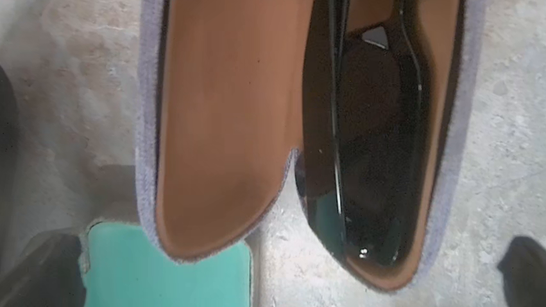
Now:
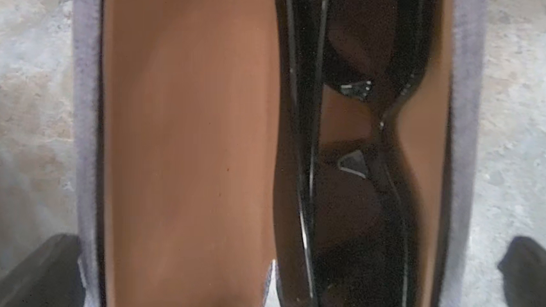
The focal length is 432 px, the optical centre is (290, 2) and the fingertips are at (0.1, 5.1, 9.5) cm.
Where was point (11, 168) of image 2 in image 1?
[63, 51]
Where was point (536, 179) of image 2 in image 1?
[537, 92]
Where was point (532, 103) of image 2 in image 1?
[536, 19]
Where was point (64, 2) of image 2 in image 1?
out of view
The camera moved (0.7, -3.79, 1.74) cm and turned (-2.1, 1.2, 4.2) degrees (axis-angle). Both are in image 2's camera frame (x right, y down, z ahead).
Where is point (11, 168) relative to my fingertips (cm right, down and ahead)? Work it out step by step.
Match in image 1: (63, 51)
Lens distortion: small
Without the rotation = (63, 51) rotated by (2.1, -1.2, -4.2) degrees = (56, 52)
Shift in y = 52 - 168 = -116 px
Pixels from centre = 52 - 2 = 50 px
Depth = (focal length · move down - pixels from centre · move ahead) / shift = (432 · (-3.79) - 50 · 1.74) / (-116) = (-1637.28 - 87) / (-116) = -1724.28 / (-116) = 14.9 cm
Right of the camera ≈ -9.6 cm
Down from the camera ≈ 5.3 cm
Offset = (right, down, depth) - fingertips = (-9.6, 5.3, 14.9) - (0.1, 5.1, 9.5) = (-9.7, 0.2, 5.4) cm
Is that point where the fingertips would close? no
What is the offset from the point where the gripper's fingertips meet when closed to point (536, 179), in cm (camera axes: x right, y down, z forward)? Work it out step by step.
Match in image 1: (537, 92)
Lens distortion: small
Without the rotation = (537, 92) rotated by (2.1, -1.2, -4.2) degrees = (529, 57)
Shift in y = 57 - 179 = -122 px
Pixels from centre = 57 - 2 = 55 px
Depth = (focal length · move down - pixels from centre · move ahead) / shift = (432 · (-3.79) - 55 · 1.74) / (-122) = (-1637.28 - 95.7) / (-122) = -1732.98 / (-122) = 14.2 cm
Right of the camera ≈ 8.1 cm
Down from the camera ≈ 5.5 cm
Offset = (right, down, depth) - fingertips = (8.1, 5.5, 14.2) - (0.1, 5.1, 9.5) = (8.0, 0.4, 4.7) cm
Is that point where the fingertips would close? no
